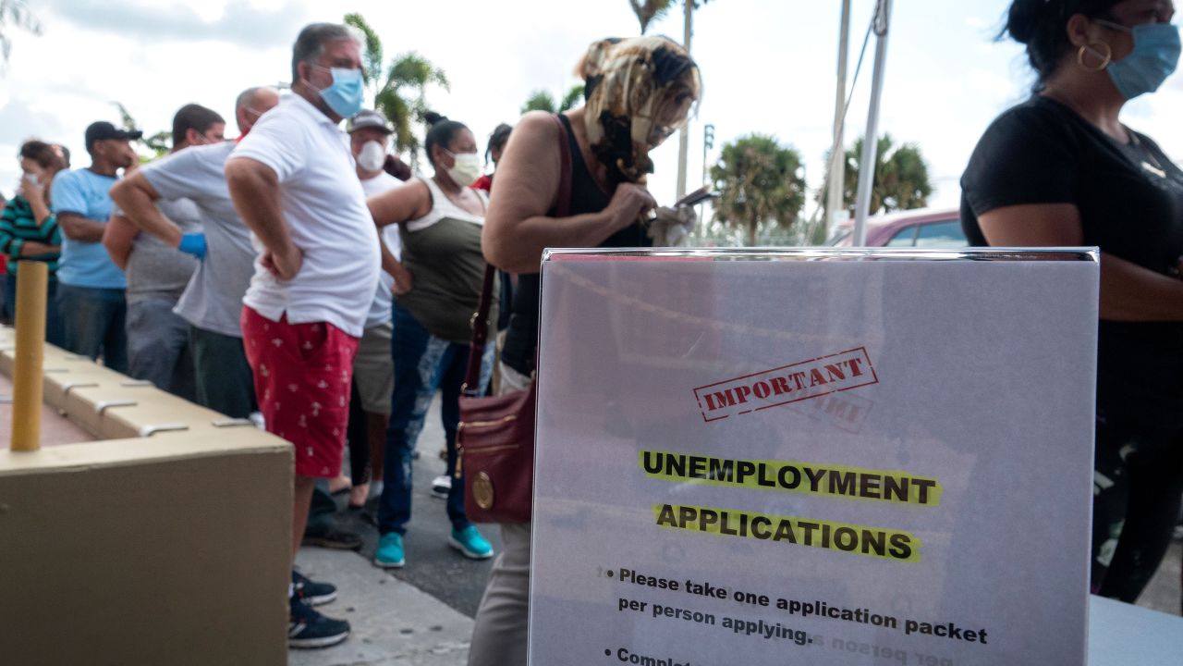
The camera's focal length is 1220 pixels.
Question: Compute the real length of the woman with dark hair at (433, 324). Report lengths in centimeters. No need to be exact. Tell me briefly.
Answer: I'd guess 163 centimeters.

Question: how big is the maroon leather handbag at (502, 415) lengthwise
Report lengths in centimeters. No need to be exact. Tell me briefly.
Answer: 77 centimeters.

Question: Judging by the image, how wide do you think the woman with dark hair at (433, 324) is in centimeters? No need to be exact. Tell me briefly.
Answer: Close to 36 centimeters.

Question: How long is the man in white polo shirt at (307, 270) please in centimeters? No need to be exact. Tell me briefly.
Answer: 169 centimeters or so.

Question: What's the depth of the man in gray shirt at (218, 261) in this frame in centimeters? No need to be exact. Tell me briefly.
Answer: 405 centimeters.

